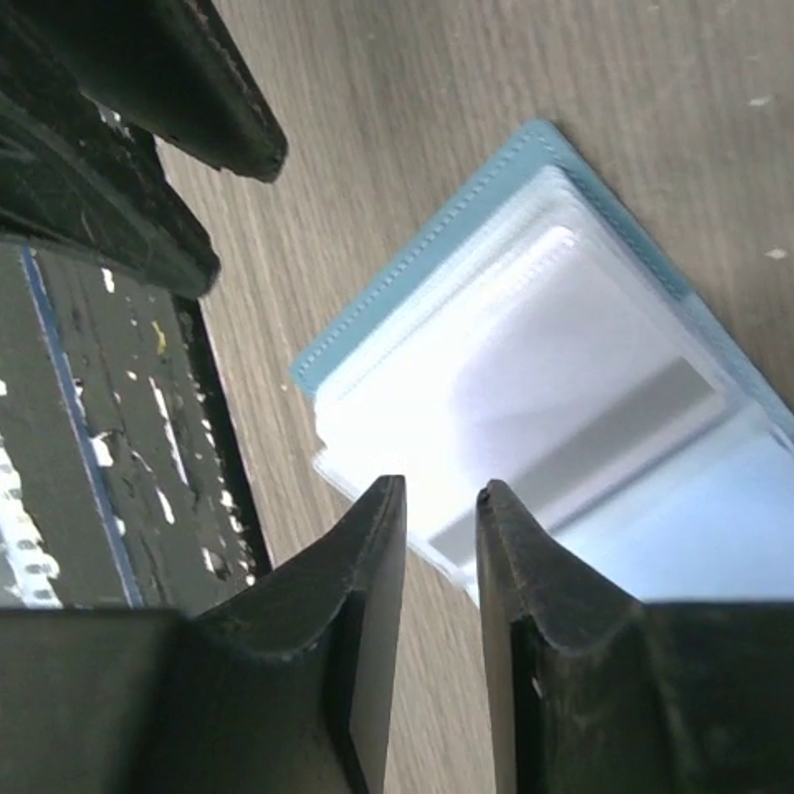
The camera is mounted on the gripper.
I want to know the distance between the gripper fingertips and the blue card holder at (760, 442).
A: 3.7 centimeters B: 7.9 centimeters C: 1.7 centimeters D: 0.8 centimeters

B

